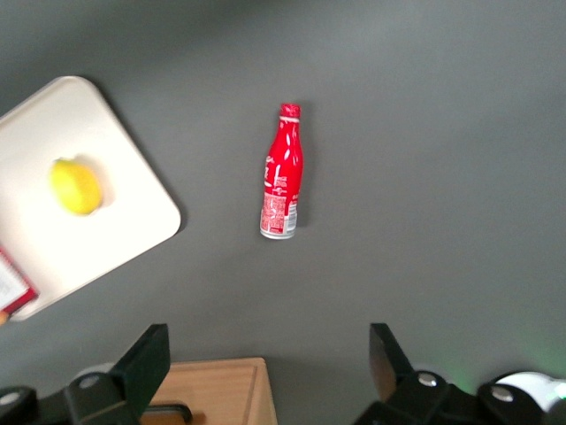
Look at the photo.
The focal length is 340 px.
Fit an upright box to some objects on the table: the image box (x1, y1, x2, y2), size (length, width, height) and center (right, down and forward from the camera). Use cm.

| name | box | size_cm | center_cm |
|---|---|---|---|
| red bottle | [260, 104, 303, 239] | [17.6, 4.7, 5.7] | [0.1, -5.7, 47.0] |

